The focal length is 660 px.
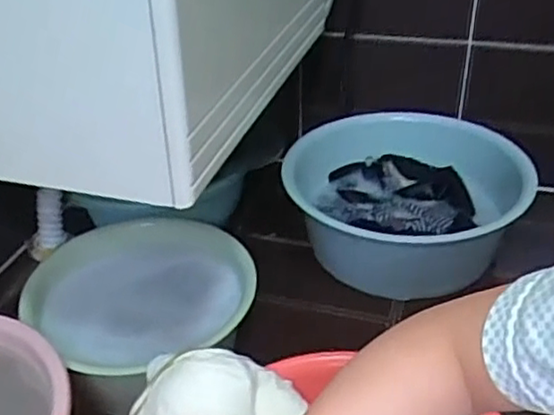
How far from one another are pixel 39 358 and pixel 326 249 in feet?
1.491

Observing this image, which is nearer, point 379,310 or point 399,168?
point 379,310

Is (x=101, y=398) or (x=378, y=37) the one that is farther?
(x=378, y=37)

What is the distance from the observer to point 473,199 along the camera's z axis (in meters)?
1.162

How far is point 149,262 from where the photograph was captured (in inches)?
37.39

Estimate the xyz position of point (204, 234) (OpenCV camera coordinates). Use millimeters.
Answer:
(-109, 41, 988)

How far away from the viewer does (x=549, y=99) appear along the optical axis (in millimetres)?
1147

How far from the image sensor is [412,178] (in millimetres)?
1190

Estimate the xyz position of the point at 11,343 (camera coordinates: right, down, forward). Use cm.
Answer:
(-32.6, 16.8, 79.7)

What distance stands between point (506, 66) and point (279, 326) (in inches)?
21.78

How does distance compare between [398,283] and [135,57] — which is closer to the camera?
[135,57]

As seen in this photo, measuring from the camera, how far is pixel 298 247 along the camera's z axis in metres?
1.124

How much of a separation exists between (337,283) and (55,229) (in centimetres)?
45.2

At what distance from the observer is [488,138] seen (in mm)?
1158

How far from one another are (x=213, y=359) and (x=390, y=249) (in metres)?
0.340

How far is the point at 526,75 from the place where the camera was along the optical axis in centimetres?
110.9

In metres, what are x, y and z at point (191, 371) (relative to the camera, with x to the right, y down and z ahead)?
(-0.089, 0.172, 0.688)

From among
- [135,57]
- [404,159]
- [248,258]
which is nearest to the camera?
[135,57]

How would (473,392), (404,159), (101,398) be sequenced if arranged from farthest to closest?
(404,159), (101,398), (473,392)

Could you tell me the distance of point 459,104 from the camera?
1153mm

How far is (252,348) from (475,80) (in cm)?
56.9

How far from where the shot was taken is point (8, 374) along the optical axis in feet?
2.593

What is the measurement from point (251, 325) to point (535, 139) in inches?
24.04
